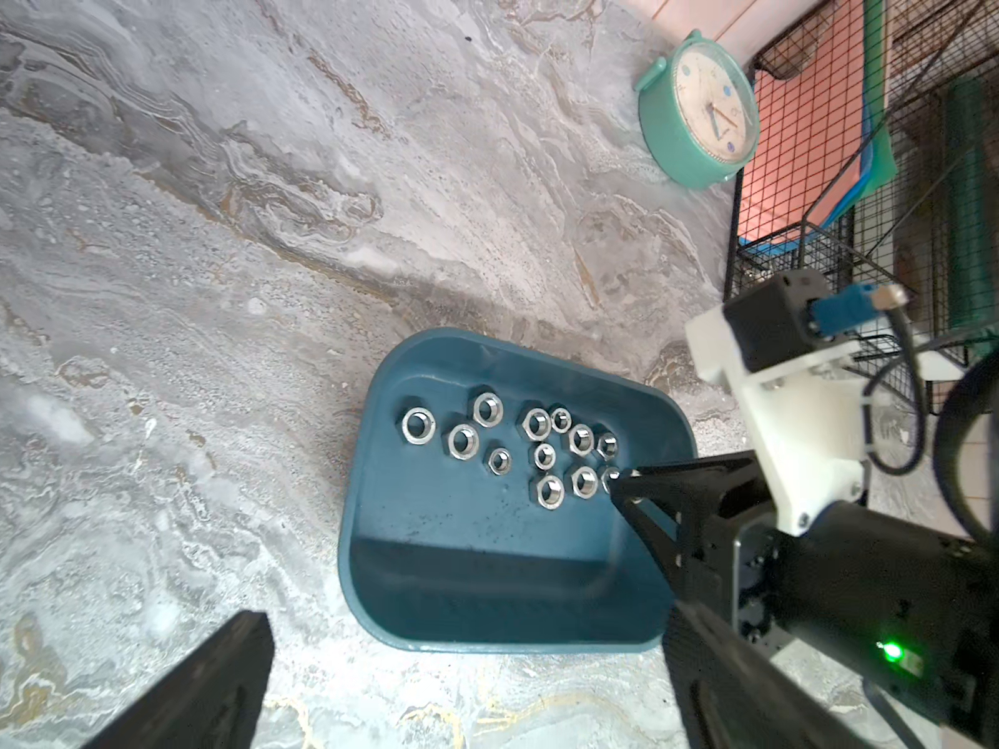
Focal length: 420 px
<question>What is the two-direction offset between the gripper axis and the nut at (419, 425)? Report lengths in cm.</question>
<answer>3.4 cm left and 6.8 cm down</answer>
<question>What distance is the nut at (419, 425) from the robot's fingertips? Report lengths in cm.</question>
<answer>around 20.1 cm</answer>
